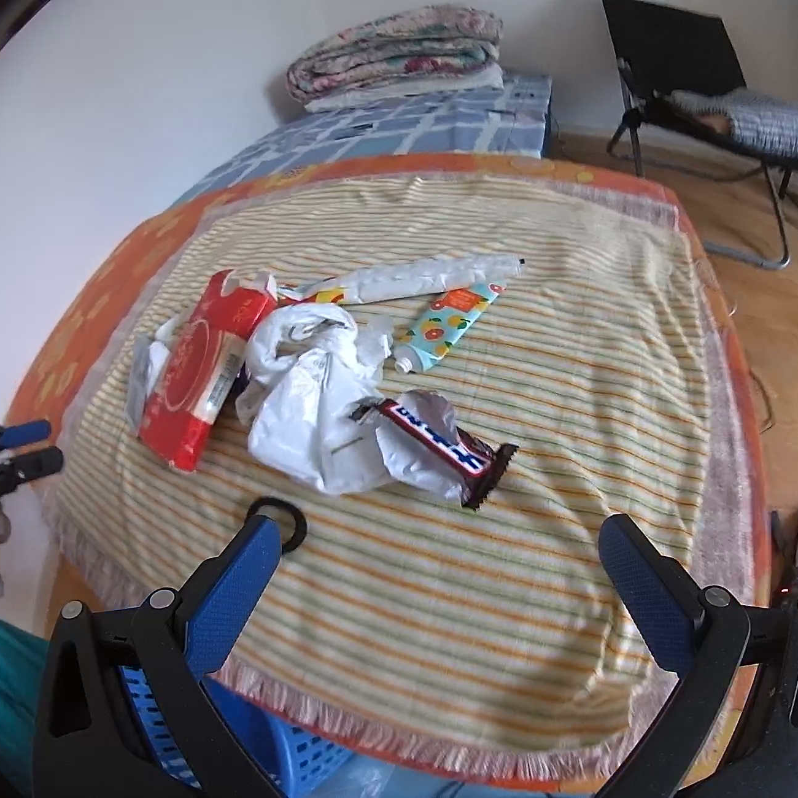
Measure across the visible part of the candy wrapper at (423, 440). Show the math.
Actual size ~ 8.0 cm
Edge pixels: (365, 402), (494, 487)
Size in pixels = sqrt((494 - 365)**2 + (487 - 402)**2) = 154 px
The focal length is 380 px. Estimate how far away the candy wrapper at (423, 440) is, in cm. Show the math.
Depth = focal length * actual size / size in pixels = 380 * 8.0 / 154 = 19.7 cm
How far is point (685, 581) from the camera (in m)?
0.065
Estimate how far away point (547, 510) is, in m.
0.183
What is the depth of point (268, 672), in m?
0.154
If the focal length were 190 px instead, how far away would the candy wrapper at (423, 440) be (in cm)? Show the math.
Depth = focal length * actual size / size in pixels = 190 * 8.0 / 154 = 9.9 cm
